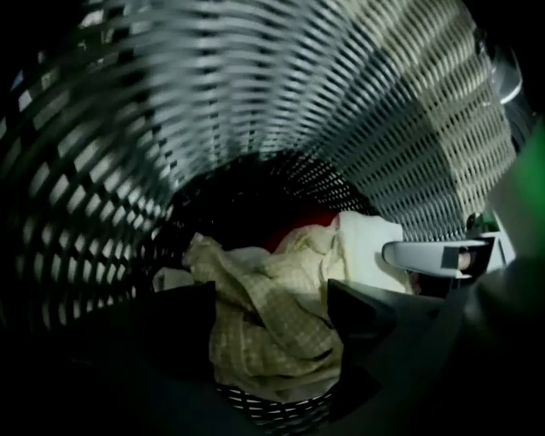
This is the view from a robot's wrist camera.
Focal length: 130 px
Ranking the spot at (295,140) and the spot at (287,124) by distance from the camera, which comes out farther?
spot at (295,140)
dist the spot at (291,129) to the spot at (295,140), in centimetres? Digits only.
2.5
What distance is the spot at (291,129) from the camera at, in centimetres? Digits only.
12.7
